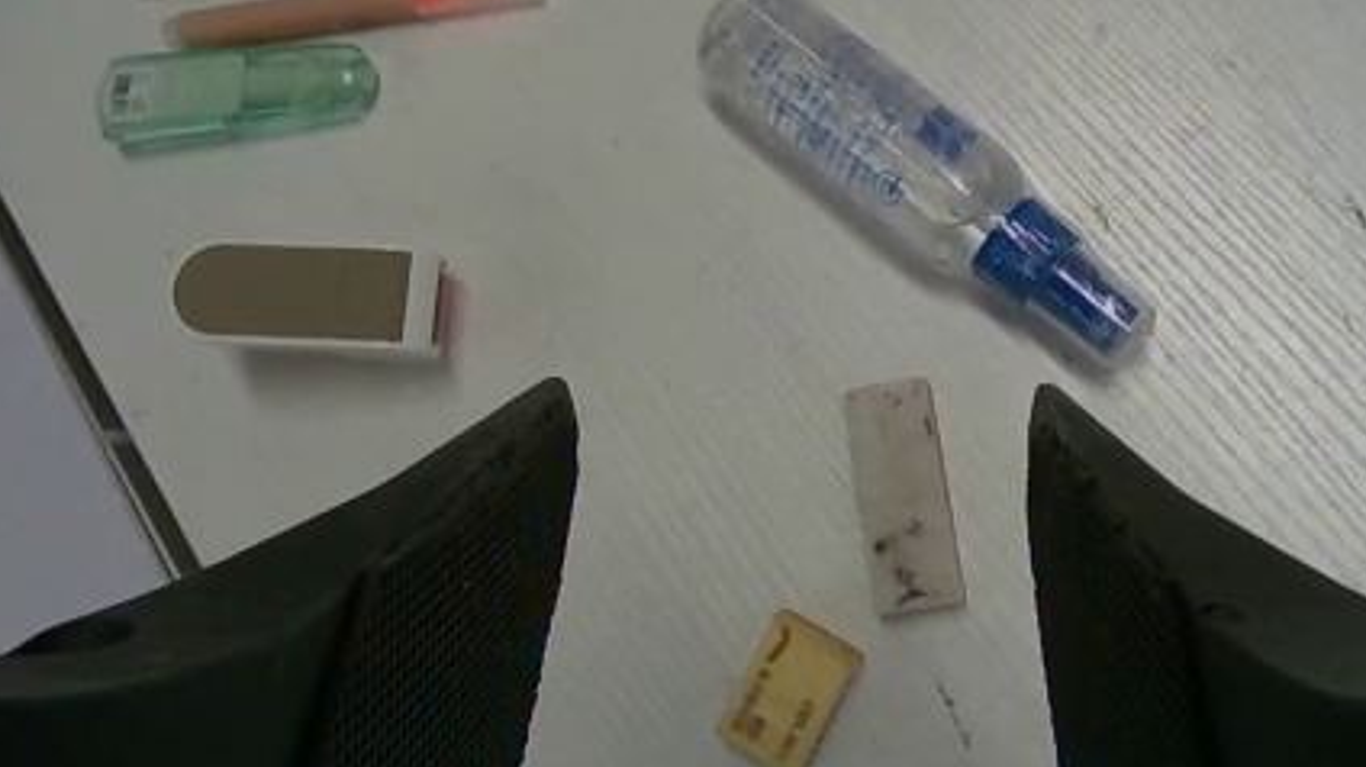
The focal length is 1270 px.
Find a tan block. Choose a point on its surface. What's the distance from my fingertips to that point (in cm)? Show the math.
Where the fingertips would meet: at (798, 414), depth: about 14.9 cm
Tan block: at (790, 694), depth: about 29.4 cm
Ahead = object depth - fingertip depth = 29.4 - 14.9 = 14.5 cm
Right of the fingertips: about -0.8 cm
Down from the fingertips: about 8.1 cm
Total distance = sqrt(ahead^2 + right^2 + down^2) = sqrt(14.5^2 + (-0.8)^2 + 8.1^2) = 16.6 cm
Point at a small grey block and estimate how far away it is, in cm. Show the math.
Position in the image: (906, 494)
Opposite edges: (884, 385), (921, 614)
Apparent size = sqrt((921 - 884)^2 + (614 - 385)^2) = 232 px
Real size: about 5.4 cm
Depth = focal length * real size / apparent size = 1270 * 5.4 / 232 = 29.6 cm
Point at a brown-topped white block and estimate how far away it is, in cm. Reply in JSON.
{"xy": [310, 298], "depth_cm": 31.5}
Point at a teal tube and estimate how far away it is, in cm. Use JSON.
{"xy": [240, 95], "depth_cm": 36.0}
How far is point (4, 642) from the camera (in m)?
0.347
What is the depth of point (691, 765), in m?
0.306
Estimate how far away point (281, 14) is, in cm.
36.8
